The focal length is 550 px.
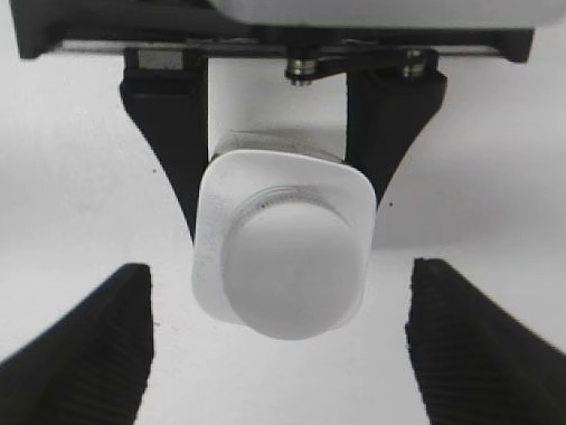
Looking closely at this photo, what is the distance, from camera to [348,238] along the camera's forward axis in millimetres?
140

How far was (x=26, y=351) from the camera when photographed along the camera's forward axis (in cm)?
8.6

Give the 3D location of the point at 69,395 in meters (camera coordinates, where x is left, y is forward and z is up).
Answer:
(0.030, 0.079, -0.025)

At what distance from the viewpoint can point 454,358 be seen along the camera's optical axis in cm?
9.8

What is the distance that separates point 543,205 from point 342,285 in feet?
0.581

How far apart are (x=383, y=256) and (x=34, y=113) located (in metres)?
0.177

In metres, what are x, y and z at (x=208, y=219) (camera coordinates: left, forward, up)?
(0.022, 0.162, -0.002)

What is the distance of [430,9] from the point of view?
8.7cm

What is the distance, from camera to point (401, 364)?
11.16 inches

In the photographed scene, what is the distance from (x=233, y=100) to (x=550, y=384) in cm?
20.3

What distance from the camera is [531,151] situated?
269 mm

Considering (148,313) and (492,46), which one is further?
(492,46)

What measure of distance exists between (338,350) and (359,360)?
12 millimetres

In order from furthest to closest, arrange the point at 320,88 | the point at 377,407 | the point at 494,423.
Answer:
the point at 377,407 > the point at 320,88 > the point at 494,423

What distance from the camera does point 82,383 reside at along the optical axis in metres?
0.083

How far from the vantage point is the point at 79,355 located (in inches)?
3.31

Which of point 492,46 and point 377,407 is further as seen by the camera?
point 377,407

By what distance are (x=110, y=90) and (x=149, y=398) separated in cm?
15.0

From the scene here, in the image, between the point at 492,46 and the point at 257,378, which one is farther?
the point at 257,378

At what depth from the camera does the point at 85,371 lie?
85mm

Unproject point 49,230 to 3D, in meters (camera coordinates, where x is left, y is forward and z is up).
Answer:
(0.109, 0.259, -0.008)

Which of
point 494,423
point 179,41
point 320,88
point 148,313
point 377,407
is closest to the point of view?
point 494,423

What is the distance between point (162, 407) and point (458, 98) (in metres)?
0.209
